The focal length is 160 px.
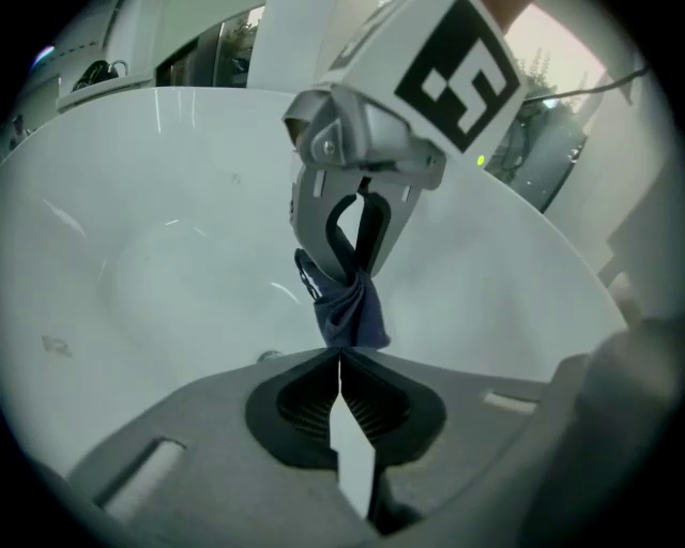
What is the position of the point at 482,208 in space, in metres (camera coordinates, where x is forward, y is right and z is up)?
(0.177, 0.196, 0.089)

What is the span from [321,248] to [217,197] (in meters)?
0.474

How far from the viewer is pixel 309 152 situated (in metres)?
0.064

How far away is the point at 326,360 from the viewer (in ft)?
0.285

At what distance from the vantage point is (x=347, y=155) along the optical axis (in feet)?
0.208

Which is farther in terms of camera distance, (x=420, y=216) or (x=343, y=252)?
(x=420, y=216)

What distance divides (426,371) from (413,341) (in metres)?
0.254

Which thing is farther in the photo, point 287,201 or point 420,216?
point 287,201

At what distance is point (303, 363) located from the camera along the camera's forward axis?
0.078m

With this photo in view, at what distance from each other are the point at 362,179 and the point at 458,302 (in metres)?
0.251

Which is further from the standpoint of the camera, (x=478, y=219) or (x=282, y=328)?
(x=282, y=328)

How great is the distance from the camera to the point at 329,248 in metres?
0.115

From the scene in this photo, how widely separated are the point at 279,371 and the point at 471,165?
0.978ft

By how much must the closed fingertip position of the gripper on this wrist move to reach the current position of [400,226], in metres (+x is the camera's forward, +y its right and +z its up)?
(0.020, 0.041, 0.091)

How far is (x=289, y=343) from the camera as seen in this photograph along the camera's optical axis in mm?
341

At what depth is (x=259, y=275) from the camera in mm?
391

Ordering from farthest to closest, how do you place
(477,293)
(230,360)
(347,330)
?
(230,360) → (477,293) → (347,330)

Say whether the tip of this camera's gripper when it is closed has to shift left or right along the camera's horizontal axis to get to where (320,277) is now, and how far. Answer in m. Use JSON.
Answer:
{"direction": "left", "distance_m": 0.027}

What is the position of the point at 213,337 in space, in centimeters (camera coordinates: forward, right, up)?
(33.3, -33.1, -17.1)

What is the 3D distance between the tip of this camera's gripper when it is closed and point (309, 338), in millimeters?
272

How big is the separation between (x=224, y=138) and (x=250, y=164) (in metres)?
0.123

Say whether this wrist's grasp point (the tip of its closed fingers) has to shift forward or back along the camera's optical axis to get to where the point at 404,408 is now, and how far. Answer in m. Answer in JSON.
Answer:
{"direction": "back", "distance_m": 0.058}

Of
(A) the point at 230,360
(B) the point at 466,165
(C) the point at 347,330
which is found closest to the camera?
(C) the point at 347,330

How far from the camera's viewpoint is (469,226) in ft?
0.634

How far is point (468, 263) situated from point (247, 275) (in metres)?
0.479

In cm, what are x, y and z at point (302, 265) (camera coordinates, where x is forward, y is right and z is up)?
(14.6, -3.7, 0.5)

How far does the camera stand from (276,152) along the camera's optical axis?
0.868 feet
